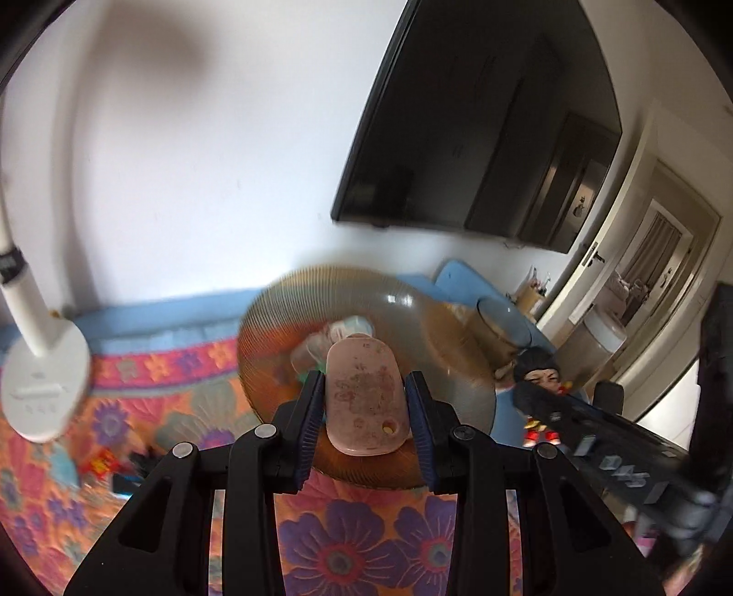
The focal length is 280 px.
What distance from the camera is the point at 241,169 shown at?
268 mm

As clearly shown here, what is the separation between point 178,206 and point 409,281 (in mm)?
428

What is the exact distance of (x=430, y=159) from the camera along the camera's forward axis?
0.270 metres

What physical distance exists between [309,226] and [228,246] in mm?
114

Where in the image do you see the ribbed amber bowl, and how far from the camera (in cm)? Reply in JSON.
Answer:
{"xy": [275, 317], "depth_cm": 29.2}

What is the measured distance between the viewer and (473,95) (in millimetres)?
228

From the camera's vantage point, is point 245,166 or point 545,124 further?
point 545,124

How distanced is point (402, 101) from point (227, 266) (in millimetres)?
289

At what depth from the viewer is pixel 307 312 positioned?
33.4 centimetres

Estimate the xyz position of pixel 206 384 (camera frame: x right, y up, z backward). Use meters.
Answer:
(-0.158, -0.080, -0.247)

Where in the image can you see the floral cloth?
(348, 550)

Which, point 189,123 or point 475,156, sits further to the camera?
point 475,156

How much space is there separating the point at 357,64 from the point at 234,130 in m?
0.159

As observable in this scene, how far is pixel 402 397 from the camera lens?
0.107m

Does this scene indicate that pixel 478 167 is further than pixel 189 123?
Yes

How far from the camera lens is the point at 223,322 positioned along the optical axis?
311 millimetres

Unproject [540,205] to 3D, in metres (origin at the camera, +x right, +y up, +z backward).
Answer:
(0.364, 0.207, -0.468)

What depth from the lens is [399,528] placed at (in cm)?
19.6

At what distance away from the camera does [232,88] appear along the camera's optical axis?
0.197 meters
